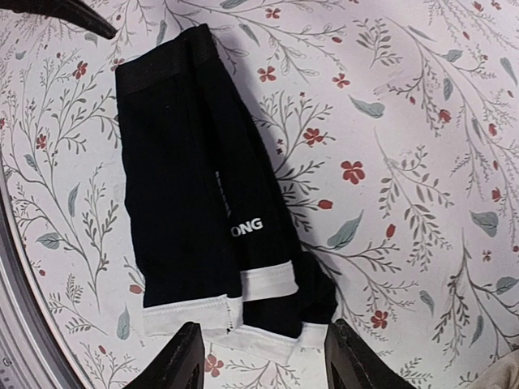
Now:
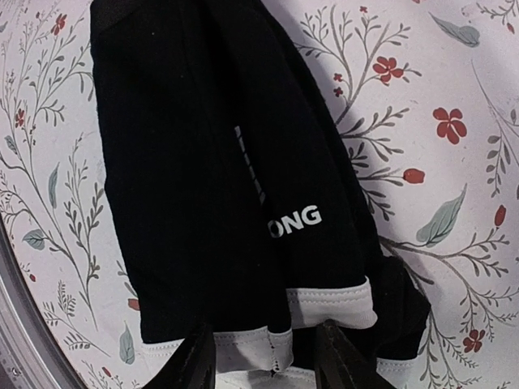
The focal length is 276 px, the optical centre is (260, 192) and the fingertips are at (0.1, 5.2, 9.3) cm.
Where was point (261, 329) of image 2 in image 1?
[222, 296]
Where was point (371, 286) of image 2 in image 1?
[293, 266]
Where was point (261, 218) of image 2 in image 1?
[228, 224]
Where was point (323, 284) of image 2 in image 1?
[263, 263]
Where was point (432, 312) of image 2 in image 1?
[343, 295]
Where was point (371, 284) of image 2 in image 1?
[292, 264]
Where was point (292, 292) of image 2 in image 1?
[244, 273]
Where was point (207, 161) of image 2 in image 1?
[198, 191]
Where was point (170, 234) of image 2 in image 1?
[172, 233]
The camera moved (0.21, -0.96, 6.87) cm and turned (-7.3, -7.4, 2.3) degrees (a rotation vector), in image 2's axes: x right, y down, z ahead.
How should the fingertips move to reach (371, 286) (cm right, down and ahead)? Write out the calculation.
In image 1: (293, 266)
Lens distortion: too large to triangulate
Estimated depth: about 8.4 cm
Right of the camera: about 3.7 cm
Down from the camera: about 3.2 cm
From the fingertips = (right, down, depth) - fingertips = (3.7, 3.2, 8.4) - (0.1, 5.2, 9.3) = (3.6, -2.0, -0.9) cm
Would closing now pinch that exact spot? no
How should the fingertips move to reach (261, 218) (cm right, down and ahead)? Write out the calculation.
In image 1: (228, 224)
Lens distortion: small
With the camera's turn undone = (228, 224) rotated by (7.3, 7.4, -2.3) degrees = (265, 189)
Parallax in y = 189 - 218 = -29 px
Pixels from centre = 189 - 192 = -3 px
Depth = (focal length * move down - pixels from centre * move ahead) / parallax = (276 * (-0.96) - (-3) * 6.87) / (-29) = (-264.96 - (-20.61)) / (-29) = -244.35 / (-29) = 8.4 cm
Right of the camera = (x - centre x) * depth / focal length = (261 - 260) * 8.4 / 276 = 0.0 cm
Down from the camera = (y - centre y) * depth / focal length = (218 - 192) * 8.4 / 276 = 0.8 cm
From the fingertips = (right, down, depth) - fingertips = (0.0, 0.8, 8.4) - (0.1, 5.2, 9.3) = (-0.1, -4.4, -0.9) cm
Would closing now pinch that exact spot? no
